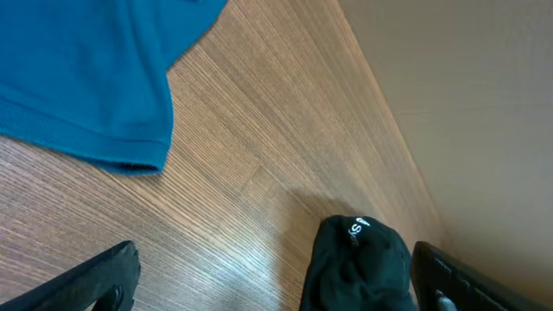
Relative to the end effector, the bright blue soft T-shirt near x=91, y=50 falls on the left.
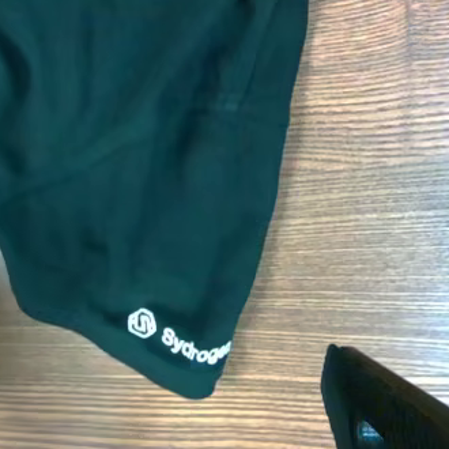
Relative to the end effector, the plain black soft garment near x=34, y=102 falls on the left.
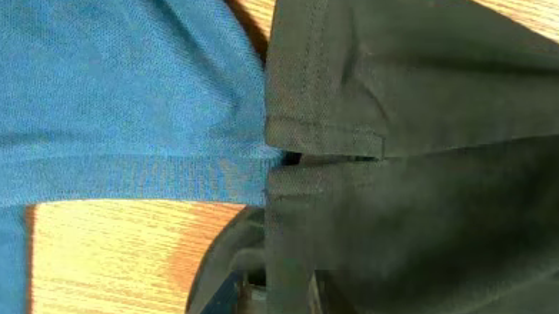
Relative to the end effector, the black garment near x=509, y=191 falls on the right.
